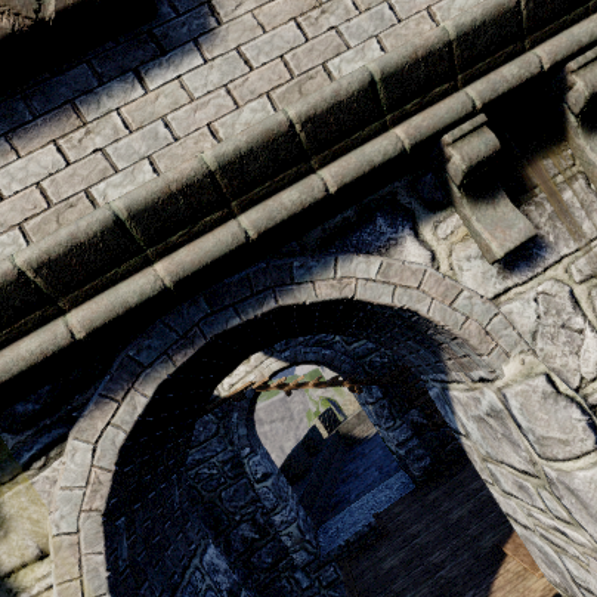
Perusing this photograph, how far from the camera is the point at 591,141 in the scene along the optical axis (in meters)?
3.23

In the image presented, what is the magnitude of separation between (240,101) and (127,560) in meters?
2.91

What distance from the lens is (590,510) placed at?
110 inches

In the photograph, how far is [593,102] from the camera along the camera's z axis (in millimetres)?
3104

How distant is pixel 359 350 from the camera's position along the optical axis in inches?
434

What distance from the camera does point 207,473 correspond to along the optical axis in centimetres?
1053

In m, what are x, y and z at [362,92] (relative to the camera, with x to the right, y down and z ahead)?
(0.39, -1.15, 2.85)

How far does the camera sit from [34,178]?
277 cm

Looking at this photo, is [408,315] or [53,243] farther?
[408,315]

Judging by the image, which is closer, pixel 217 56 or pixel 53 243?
pixel 53 243

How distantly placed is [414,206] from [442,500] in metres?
7.66

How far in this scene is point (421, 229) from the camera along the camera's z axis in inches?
127

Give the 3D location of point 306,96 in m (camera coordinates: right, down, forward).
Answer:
(0.07, -1.11, 2.84)

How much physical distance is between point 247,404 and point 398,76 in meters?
8.85

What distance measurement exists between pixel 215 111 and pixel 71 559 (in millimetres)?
2684

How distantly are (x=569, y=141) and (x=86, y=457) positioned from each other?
12.6ft

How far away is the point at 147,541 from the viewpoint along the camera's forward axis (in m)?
3.45

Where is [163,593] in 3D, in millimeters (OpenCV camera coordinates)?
(-958, 2133, 3313)

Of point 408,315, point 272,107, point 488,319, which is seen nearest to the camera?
point 272,107

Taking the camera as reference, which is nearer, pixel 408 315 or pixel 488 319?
pixel 488 319

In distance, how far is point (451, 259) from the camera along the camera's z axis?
3191 mm

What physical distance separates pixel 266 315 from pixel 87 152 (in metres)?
1.29

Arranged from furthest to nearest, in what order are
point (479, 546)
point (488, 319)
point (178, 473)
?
1. point (479, 546)
2. point (178, 473)
3. point (488, 319)
